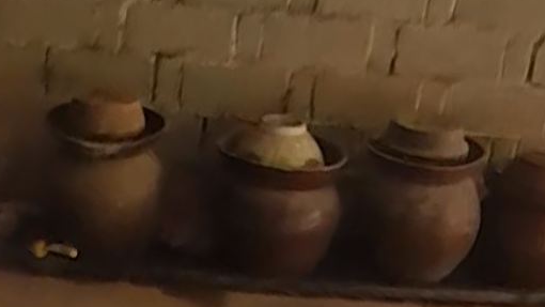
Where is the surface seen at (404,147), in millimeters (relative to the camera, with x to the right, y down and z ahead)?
(268, -13, 1587)

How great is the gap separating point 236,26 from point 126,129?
0.48m

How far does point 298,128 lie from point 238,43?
42.5 centimetres

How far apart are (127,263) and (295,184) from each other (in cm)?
49.0

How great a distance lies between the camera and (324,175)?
161.2 centimetres

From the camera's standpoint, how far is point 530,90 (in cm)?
183.7

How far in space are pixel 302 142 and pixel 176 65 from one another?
17.74 inches

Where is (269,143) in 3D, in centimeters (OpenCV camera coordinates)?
(-0.6, -2.2, 173.0)

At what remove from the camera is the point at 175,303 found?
5.210 ft

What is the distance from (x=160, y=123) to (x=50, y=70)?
1.317 feet

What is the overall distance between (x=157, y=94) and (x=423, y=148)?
0.75 metres

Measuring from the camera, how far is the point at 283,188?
1599 mm

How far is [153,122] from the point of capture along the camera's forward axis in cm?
177.4

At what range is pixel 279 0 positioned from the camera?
1970 mm

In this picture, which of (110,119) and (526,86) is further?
(526,86)

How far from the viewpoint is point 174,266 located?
5.794ft

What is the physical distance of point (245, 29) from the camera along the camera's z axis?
1935mm

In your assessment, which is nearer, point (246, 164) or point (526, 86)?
point (246, 164)

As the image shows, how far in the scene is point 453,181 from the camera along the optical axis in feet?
4.98

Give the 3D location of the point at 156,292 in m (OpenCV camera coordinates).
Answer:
(-0.244, 0.292, 1.617)
